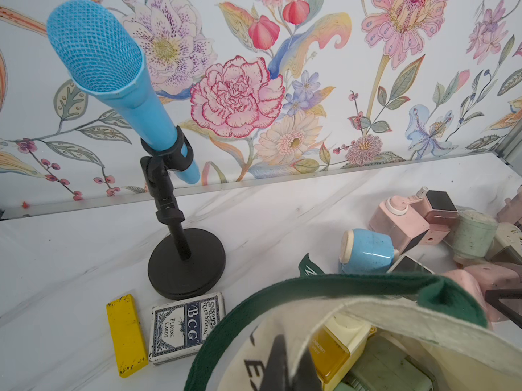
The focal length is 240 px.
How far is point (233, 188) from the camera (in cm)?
50.3
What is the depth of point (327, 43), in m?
0.383
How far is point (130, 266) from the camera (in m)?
0.370
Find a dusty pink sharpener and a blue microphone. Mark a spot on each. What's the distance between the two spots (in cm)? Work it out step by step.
Dusty pink sharpener: pixel (501, 275), depth ~ 33.8 cm
Blue microphone: pixel (97, 50), depth ~ 14.7 cm
Offset across the image ~ 44.4 cm
Depth offset = 33.8 - 14.7 = 19.1 cm
Straight-line distance = sqrt(offset across the image**2 + depth offset**2) = sqrt(44.4**2 + 19.1**2) = 48.3 cm
